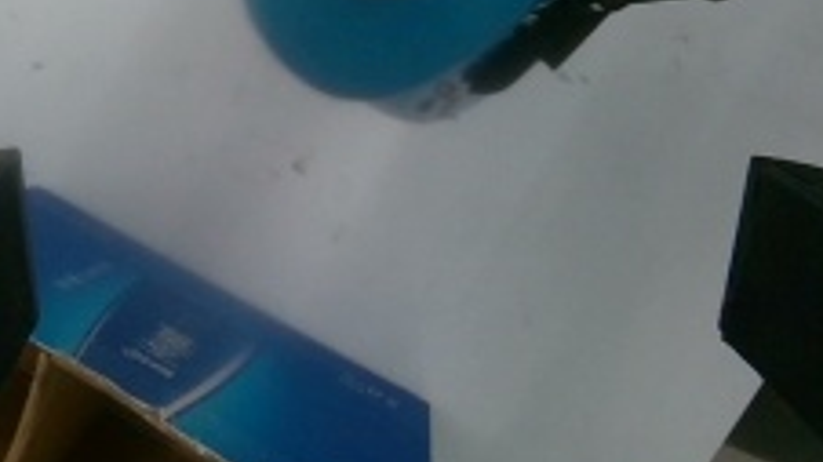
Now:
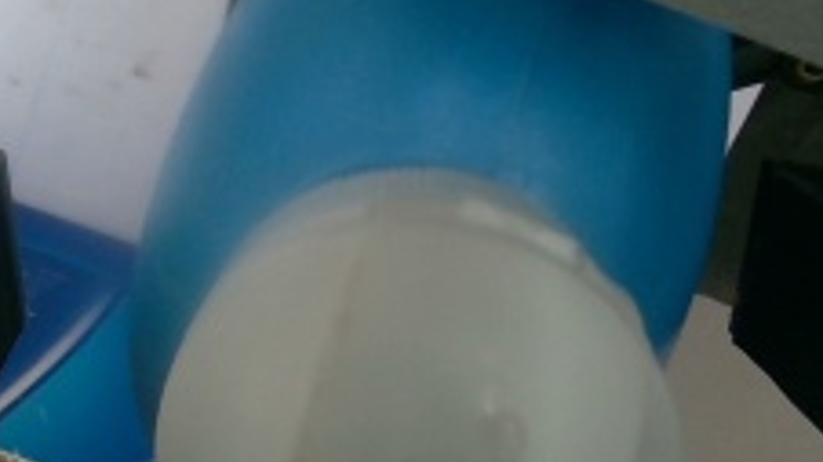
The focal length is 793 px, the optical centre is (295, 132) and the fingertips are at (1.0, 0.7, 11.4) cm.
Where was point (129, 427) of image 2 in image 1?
[279, 444]
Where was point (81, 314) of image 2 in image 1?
[236, 353]
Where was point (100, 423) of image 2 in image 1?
[257, 436]
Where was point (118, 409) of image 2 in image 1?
[273, 425]
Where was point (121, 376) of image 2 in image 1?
[274, 402]
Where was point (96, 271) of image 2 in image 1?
[246, 328]
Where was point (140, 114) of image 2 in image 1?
[293, 203]
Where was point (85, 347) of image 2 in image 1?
[241, 376]
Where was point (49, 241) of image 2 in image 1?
[206, 299]
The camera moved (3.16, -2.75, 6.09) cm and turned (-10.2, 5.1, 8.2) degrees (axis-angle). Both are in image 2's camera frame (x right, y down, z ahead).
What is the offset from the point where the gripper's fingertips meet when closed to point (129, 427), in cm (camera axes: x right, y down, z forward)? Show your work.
Match in image 1: (279, 444)
Lens distortion: small
Without the rotation = (279, 444) rotated by (10.2, -5.1, -8.2) degrees = (244, 295)
Disparity in y = 295 - 427 = -132 px
Pixels from centre = 295 - 132 = 163 px
Depth = (focal length * move down - pixels from centre * move ahead) / disparity = (793 * (-2.75) - 163 * 6.09) / (-132) = (-2180.75 - 992.67) / (-132) = -3173.42 / (-132) = 24.0 cm
Right of the camera = (x - centre x) * depth / focal length = (129 - 295) * 24.0 / 793 = -5.0 cm
Down from the camera = (y - centre y) * depth / focal length = (427 - 132) * 24.0 / 793 = 8.9 cm
Offset = (right, down, depth) - fingertips = (-5.0, 8.9, 24.0) - (1.0, 0.7, 11.4) = (-6.0, 8.2, 12.6) cm
Between the fingers? no
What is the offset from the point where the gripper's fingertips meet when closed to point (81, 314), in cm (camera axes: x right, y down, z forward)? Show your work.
Match in image 1: (236, 353)
Lens distortion: small
Without the rotation = (236, 353) rotated by (10.2, -5.1, -8.2) degrees = (189, 219)
Disparity in x = 189 - 81 = 108 px
Pixels from centre = 189 - 295 = -106 px
Depth = (focal length * move right - pixels from centre * move ahead) / disparity = (793 * 3.16 - (-106) * 6.09) / 108 = (2505.88 - (-645.54)) / 108 = 3151.42 / 108 = 29.2 cm
Right of the camera = (x - centre x) * depth / focal length = (81 - 295) * 29.2 / 793 = -7.9 cm
Down from the camera = (y - centre y) * depth / focal length = (314 - 132) * 29.2 / 793 = 6.7 cm
Offset = (right, down, depth) - fingertips = (-7.9, 6.7, 29.2) - (1.0, 0.7, 11.4) = (-8.9, 6.0, 17.8) cm
Between the fingers? no
